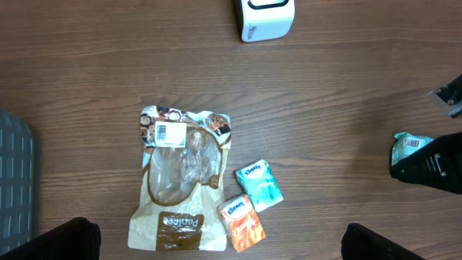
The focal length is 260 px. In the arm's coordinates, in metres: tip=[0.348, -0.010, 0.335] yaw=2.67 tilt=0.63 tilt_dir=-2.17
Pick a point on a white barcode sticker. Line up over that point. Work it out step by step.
White barcode sticker: at (170, 134)
Spot straight below the gripper: (200, 196)
Error right in the image: about -0.051 m
Error up in the image: about 0.096 m
Image right, in the arm's axes = (cos(yaw), sin(yaw)) = (cos(2.67), sin(2.67)) = (-0.891, 0.454)
Image up, in the arm's axes = (-sin(yaw), cos(yaw)) = (-0.454, -0.891)
Move = error right * image right + error up * image up = -0.051 * (-0.891, 0.454) + 0.096 * (-0.454, -0.891) = (0.002, -0.109) m
Goal = tip + move = (0.348, -0.010) + (0.002, -0.109) = (0.350, -0.119) m
Distance to move = sqrt(0.002^2 + (-0.109)^2) = 0.109 m
Lined up already (within 0.02 m)? 0.109 >= 0.02, so no
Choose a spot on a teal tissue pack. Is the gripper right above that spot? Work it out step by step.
Teal tissue pack: at (259, 185)
Spot straight below the gripper: (200, 196)
Error right in the image: about 0.092 m
Error up in the image: about 0.018 m
Image right, in the arm's axes = (cos(yaw), sin(yaw)) = (cos(2.67), sin(2.67)) = (-0.891, 0.454)
Image up, in the arm's axes = (-sin(yaw), cos(yaw)) = (-0.454, -0.891)
Move = error right * image right + error up * image up = 0.092 * (-0.891, 0.454) + 0.018 * (-0.454, -0.891) = (-0.090, 0.026) m
Goal = tip + move = (0.348, -0.010) + (-0.090, 0.026) = (0.258, 0.016) m
Distance to move = sqrt((-0.090)^2 + 0.026^2) = 0.094 m
Lined up (within 0.02 m)? 0.094 >= 0.02, so no
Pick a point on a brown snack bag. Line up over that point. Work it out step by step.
Brown snack bag: at (177, 185)
Spot straight below the gripper: (200, 196)
Error right in the image: about -0.038 m
Error up in the image: about 0.017 m
Image right, in the arm's axes = (cos(yaw), sin(yaw)) = (cos(2.67), sin(2.67)) = (-0.891, 0.454)
Image up, in the arm's axes = (-sin(yaw), cos(yaw)) = (-0.454, -0.891)
Move = error right * image right + error up * image up = -0.038 * (-0.891, 0.454) + 0.017 * (-0.454, -0.891) = (0.026, -0.032) m
Goal = tip + move = (0.348, -0.010) + (0.026, -0.032) = (0.374, -0.042) m
Distance to move = sqrt(0.026^2 + (-0.032)^2) = 0.041 m
Lined up already (within 0.02 m)? 0.041 >= 0.02, so no
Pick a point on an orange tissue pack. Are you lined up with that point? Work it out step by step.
Orange tissue pack: at (241, 223)
Spot straight below the gripper: (200, 196)
Error right in the image: about 0.063 m
Error up in the image: about -0.041 m
Image right, in the arm's axes = (cos(yaw), sin(yaw)) = (cos(2.67), sin(2.67)) = (-0.891, 0.454)
Image up, in the arm's axes = (-sin(yaw), cos(yaw)) = (-0.454, -0.891)
Move = error right * image right + error up * image up = 0.063 * (-0.891, 0.454) + (-0.041) * (-0.454, -0.891) = (-0.038, 0.065) m
Goal = tip + move = (0.348, -0.010) + (-0.038, 0.065) = (0.310, 0.055) m
Distance to move = sqrt((-0.038)^2 + 0.065^2) = 0.075 m
Lined up (within 0.02 m)? 0.075 >= 0.02, so no
